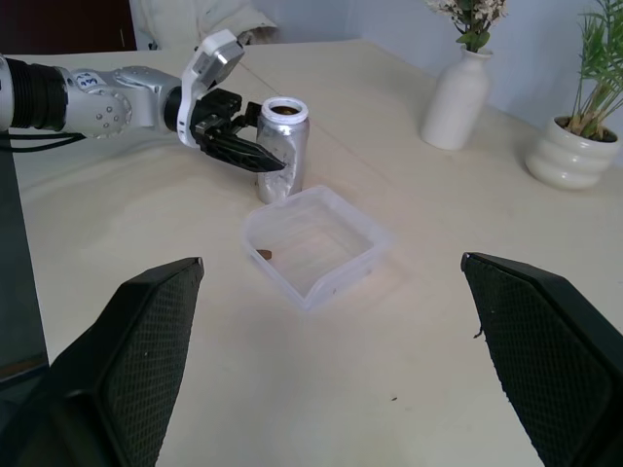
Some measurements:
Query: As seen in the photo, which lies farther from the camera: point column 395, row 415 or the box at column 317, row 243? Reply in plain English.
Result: The farther one is the box at column 317, row 243.
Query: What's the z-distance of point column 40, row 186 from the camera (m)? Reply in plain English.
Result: Somewhere near 0.397 meters.
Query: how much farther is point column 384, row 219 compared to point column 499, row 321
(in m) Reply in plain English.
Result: My estimate is 0.349 meters.
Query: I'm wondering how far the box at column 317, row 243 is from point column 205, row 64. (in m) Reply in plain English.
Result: ~0.199 meters
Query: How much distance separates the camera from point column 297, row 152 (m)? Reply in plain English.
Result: Maybe 0.388 meters.
